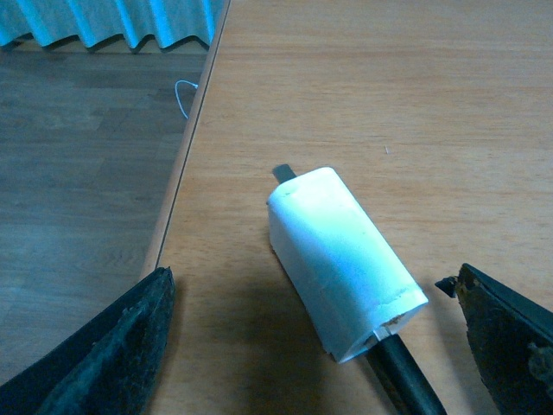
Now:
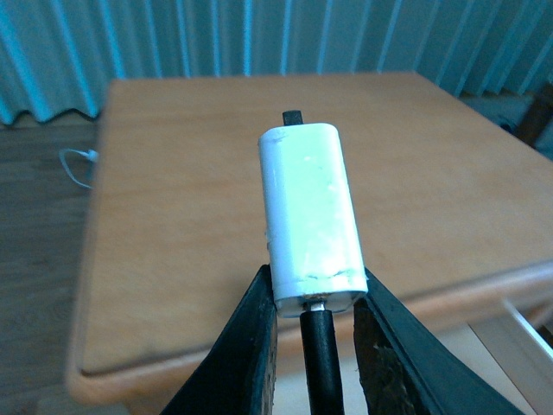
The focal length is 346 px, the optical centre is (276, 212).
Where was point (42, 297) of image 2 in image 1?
[139, 236]
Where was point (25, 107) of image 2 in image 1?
[150, 31]
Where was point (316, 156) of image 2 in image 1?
moved
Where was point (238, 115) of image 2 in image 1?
[425, 48]
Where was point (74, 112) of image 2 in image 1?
[195, 40]
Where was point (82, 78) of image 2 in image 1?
[206, 0]
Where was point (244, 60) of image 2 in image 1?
out of view
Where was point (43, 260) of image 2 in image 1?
[145, 197]
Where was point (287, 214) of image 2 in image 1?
moved
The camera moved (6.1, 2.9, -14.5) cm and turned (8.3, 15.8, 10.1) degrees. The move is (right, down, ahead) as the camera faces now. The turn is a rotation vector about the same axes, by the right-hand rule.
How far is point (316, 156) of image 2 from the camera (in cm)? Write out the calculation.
In image 1: it moved, so can't triangulate
Depth: about 9.6 cm
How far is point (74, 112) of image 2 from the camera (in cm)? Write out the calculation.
In image 1: (195, 40)
Lens distortion: small
Corrected for the turn = (195, 40) rotated by (-8.3, -15.8, -10.1) degrees = (65, 108)
Disparity in x = 65 - 74 = -9 px, too small to triangulate
Depth: about 132.6 cm
